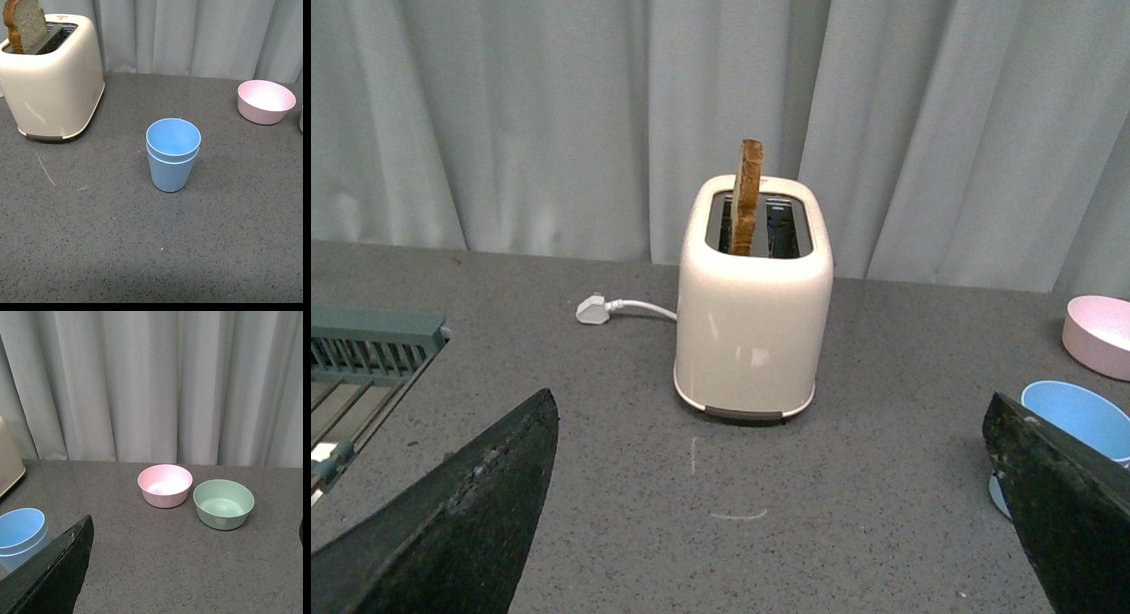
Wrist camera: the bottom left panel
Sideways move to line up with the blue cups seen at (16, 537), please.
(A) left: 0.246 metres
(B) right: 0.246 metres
A
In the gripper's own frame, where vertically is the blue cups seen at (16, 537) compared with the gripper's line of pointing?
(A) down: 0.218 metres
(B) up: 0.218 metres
A
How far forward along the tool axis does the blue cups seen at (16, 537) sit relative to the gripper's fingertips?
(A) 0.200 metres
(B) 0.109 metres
A
